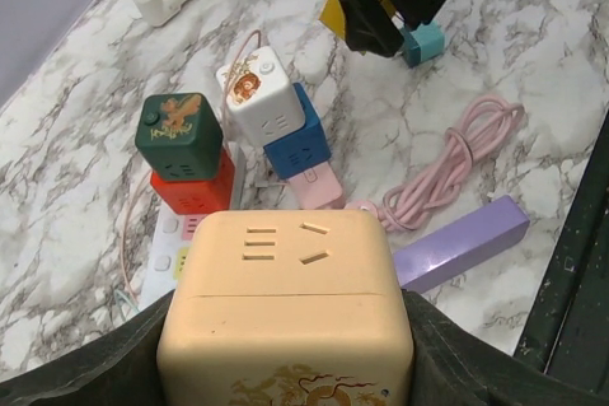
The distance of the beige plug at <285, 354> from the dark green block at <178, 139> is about 33.9 cm.
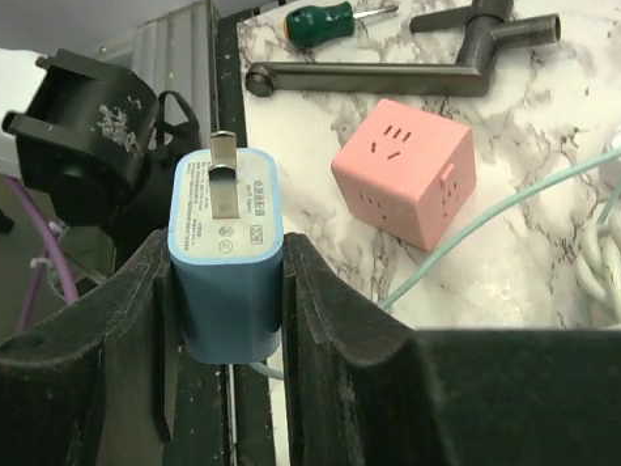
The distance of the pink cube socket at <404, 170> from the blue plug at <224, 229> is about 18.2 cm.
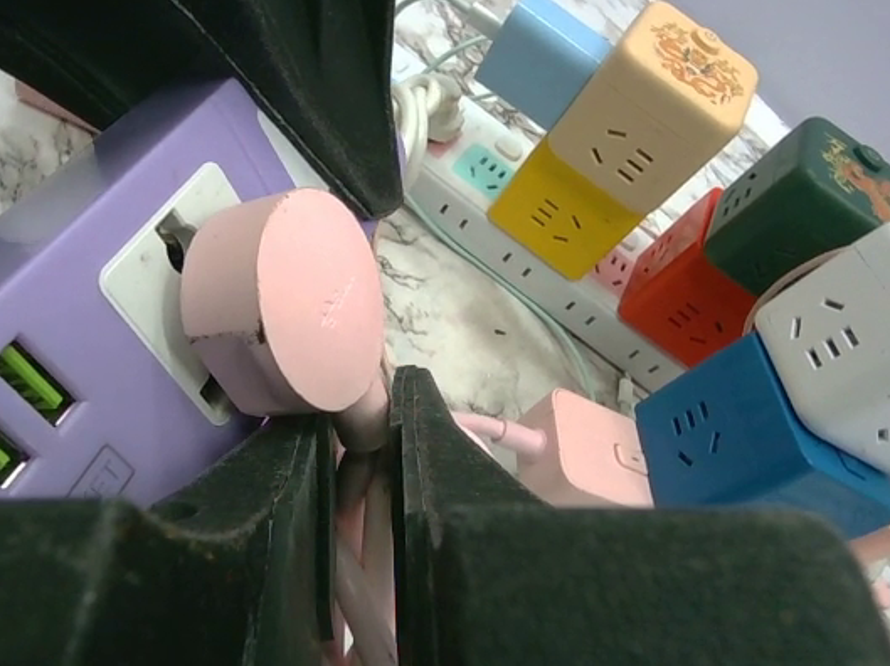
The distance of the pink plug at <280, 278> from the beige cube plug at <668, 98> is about 20.6 cm.
